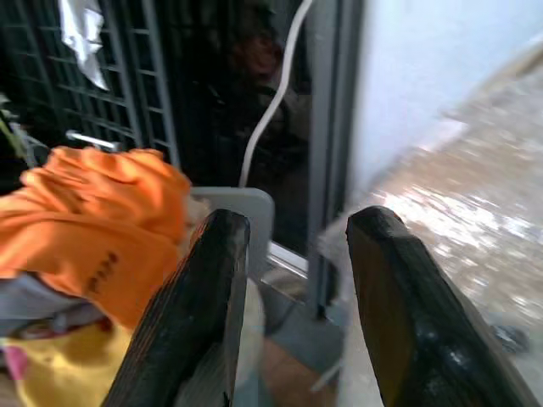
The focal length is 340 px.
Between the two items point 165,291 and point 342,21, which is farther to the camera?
point 342,21

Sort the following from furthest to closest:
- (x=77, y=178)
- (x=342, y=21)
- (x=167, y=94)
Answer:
1. (x=167, y=94)
2. (x=342, y=21)
3. (x=77, y=178)

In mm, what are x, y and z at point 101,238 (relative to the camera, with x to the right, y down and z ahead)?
(-133, 32, 270)

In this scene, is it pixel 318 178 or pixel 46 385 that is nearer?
pixel 46 385

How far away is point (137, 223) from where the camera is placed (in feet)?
0.968

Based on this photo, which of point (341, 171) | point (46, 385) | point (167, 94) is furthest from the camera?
point (167, 94)

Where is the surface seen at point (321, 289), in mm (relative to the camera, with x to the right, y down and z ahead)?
(148, 275, 1037)

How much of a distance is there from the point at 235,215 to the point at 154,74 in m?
1.214

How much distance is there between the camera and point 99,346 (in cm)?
26.9

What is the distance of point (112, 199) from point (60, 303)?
0.092m

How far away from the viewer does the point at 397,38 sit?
67.2 cm

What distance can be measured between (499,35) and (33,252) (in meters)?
0.697

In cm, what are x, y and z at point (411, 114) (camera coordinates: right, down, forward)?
(28.6, -17.1, 70.7)

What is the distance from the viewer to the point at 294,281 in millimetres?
1159

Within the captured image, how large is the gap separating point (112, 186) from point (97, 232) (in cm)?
6.2

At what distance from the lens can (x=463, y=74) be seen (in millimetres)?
620

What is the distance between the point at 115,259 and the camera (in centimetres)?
27.2

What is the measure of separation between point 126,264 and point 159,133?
108.7 cm

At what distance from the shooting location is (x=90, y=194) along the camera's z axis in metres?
0.307

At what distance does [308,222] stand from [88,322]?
0.709 m

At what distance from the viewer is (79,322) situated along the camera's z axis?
275mm

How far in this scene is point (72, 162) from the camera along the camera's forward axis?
357 mm

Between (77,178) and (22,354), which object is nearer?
(22,354)
